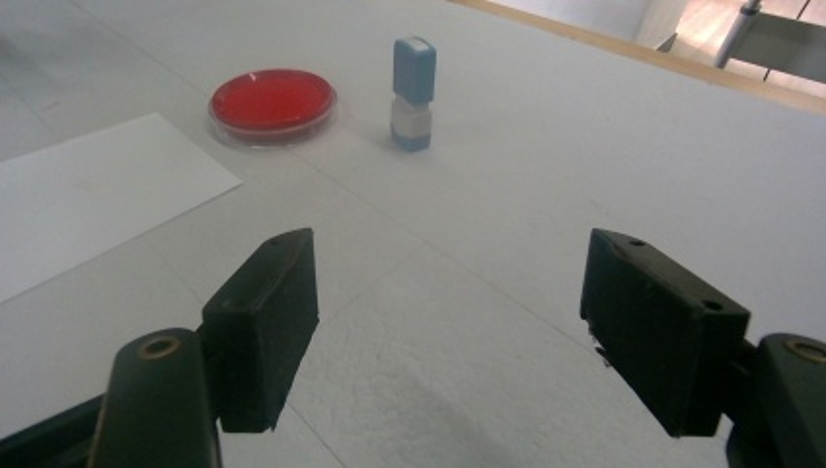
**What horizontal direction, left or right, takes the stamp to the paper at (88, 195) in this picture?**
left

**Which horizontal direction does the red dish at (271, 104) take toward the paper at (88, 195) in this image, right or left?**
left

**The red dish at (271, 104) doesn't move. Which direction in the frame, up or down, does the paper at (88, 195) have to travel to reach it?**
up

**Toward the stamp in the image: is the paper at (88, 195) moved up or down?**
up

